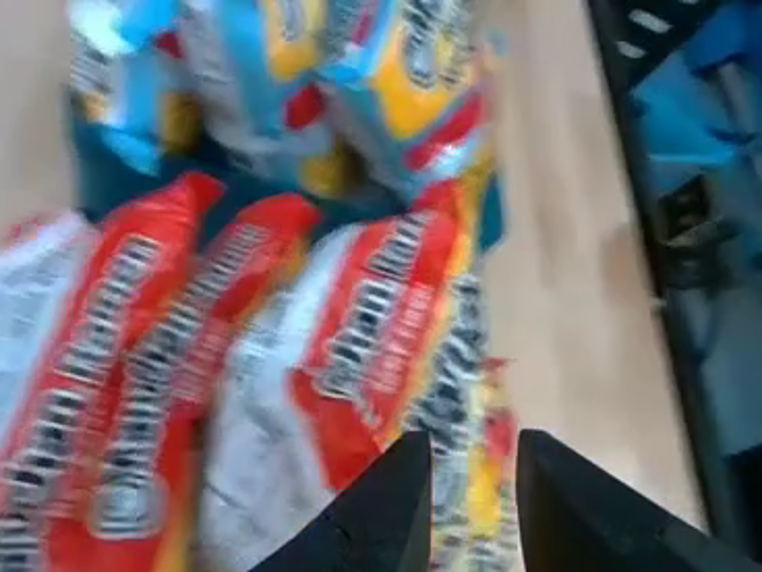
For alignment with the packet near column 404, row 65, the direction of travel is left.
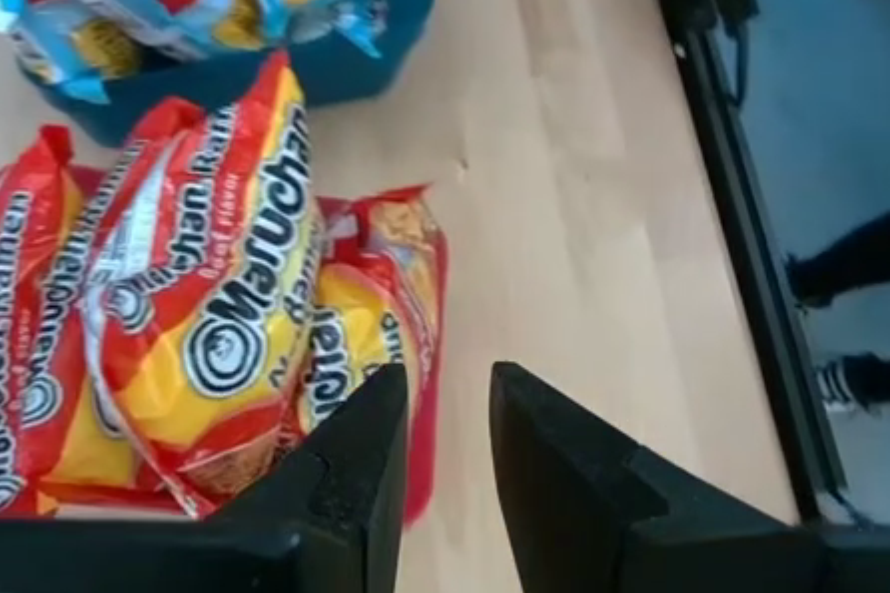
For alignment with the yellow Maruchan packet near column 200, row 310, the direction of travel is left.
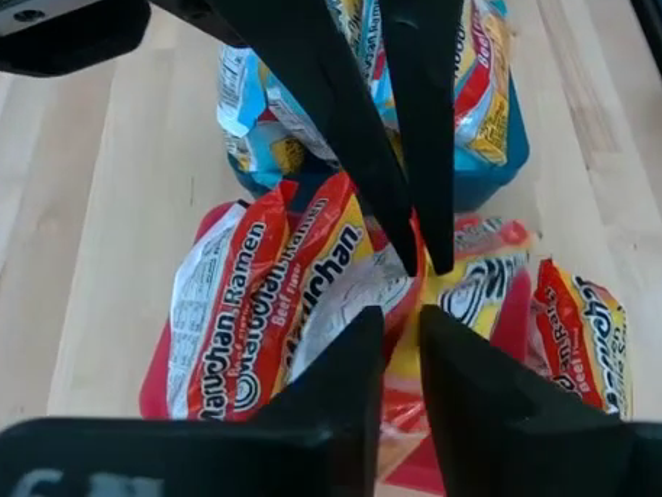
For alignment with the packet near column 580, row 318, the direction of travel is right.
